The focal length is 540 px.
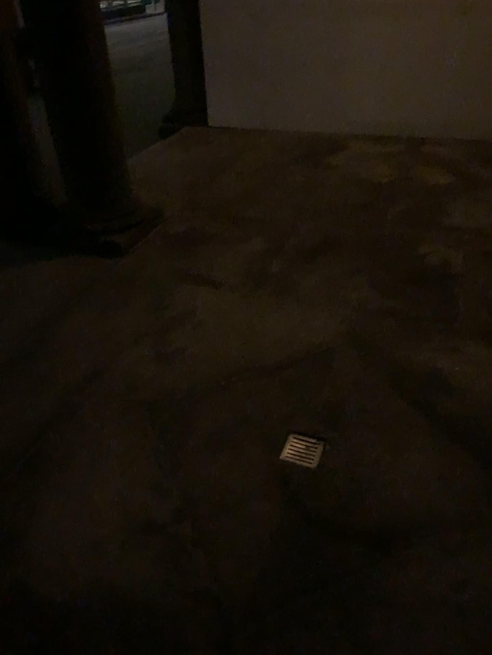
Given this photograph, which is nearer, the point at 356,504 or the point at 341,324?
the point at 356,504

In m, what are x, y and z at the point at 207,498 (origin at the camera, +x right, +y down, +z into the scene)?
(-0.13, 0.61, 1.85)

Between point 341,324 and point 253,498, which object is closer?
point 253,498

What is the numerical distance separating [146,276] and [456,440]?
1.93 meters

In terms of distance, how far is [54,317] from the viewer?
286 centimetres

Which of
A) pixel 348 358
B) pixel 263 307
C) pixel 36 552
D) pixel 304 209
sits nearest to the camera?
pixel 36 552

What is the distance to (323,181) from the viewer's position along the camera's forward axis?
4348 mm

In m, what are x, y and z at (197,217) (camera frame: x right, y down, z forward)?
(-0.34, -0.74, 3.87)

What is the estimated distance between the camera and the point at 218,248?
3451 mm

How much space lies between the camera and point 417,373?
7.72 ft

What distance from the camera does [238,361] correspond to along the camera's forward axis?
249cm

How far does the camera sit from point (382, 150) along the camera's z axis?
16.4 feet

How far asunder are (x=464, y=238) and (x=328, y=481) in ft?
7.07

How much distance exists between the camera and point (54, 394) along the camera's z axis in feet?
7.70

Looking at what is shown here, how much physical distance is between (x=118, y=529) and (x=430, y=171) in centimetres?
384

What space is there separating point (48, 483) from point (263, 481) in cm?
77

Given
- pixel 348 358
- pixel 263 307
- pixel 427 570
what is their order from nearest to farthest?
1. pixel 427 570
2. pixel 348 358
3. pixel 263 307

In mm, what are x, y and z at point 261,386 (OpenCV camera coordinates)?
(71, 285, 2336)

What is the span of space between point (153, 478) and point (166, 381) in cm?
54

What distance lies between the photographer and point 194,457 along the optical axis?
2010 mm

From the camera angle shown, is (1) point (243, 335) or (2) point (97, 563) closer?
(2) point (97, 563)

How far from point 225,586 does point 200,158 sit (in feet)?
13.5

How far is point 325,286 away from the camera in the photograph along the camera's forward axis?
301 centimetres
